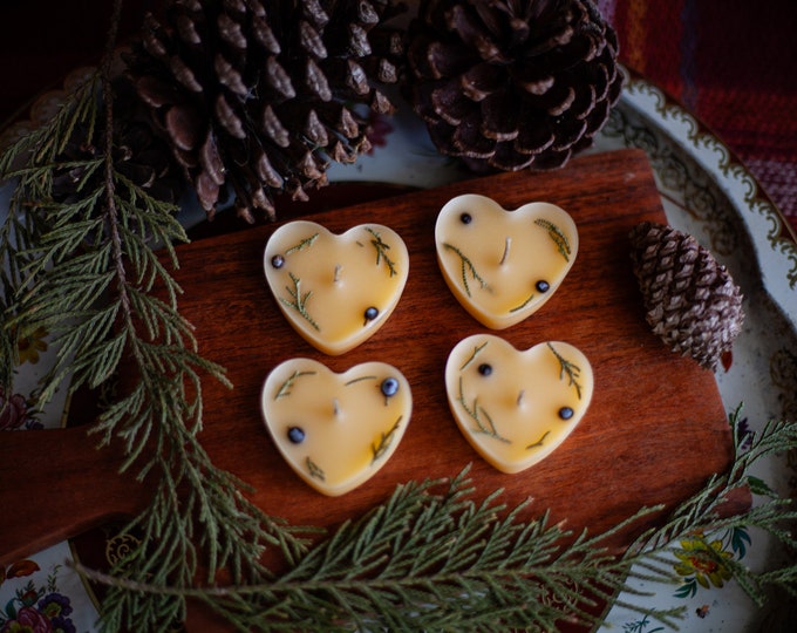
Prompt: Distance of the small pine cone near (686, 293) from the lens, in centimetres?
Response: It's 40.5 cm away.

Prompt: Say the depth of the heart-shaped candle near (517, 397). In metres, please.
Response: Roughly 0.405 m.

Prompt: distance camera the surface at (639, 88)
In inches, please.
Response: I'd say 18.2 in.

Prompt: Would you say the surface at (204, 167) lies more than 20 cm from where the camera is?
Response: Yes

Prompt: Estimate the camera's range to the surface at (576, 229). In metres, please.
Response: 0.423 m from the camera.

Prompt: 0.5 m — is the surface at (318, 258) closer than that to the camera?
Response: Yes

